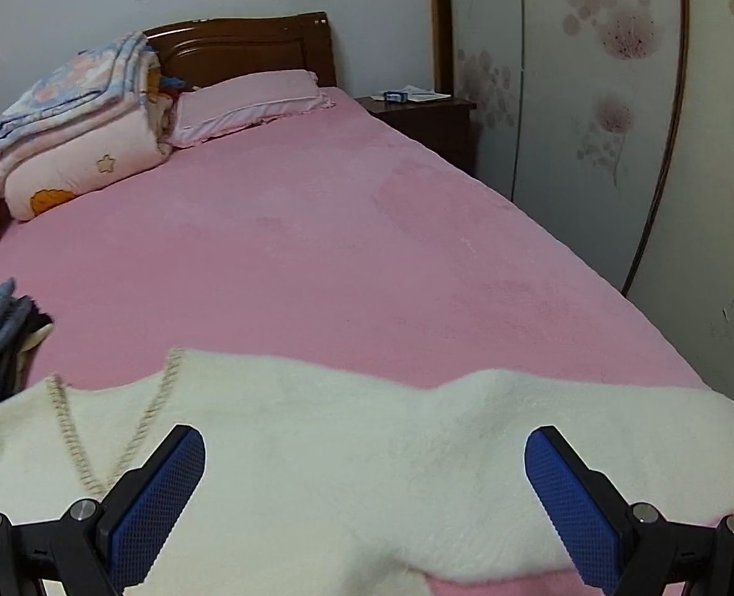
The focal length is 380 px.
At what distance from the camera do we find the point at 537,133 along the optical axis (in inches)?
51.36

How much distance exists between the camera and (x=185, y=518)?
0.246 metres

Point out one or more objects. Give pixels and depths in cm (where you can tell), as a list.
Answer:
- wardrobe [673, 117]
- pink bed [299, 247]: 56.8 cm
- large cream fleece garment [336, 459]: 28.0 cm
- nightstand [424, 117]: 149.1 cm
- pillow [250, 102]: 125.6 cm

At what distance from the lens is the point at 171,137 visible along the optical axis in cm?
119.3

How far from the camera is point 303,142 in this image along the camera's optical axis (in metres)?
1.013

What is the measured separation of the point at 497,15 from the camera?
1.218 metres

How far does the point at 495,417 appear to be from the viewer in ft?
0.962

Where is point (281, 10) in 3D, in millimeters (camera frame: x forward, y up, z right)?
(1373, 1341, -383)

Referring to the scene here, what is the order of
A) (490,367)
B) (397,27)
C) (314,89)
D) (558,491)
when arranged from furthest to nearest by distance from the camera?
(397,27) > (314,89) > (490,367) > (558,491)

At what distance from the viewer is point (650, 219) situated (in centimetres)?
90.0

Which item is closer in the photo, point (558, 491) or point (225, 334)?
point (558, 491)

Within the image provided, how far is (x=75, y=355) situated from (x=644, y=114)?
1.397 metres

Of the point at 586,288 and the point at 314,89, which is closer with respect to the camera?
the point at 586,288

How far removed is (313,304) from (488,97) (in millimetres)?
1553

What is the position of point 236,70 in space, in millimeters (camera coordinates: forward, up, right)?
(1384, 997, -555)

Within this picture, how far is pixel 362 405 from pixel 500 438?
4.78 inches

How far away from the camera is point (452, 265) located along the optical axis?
500 millimetres

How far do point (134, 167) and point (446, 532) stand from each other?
4.147ft
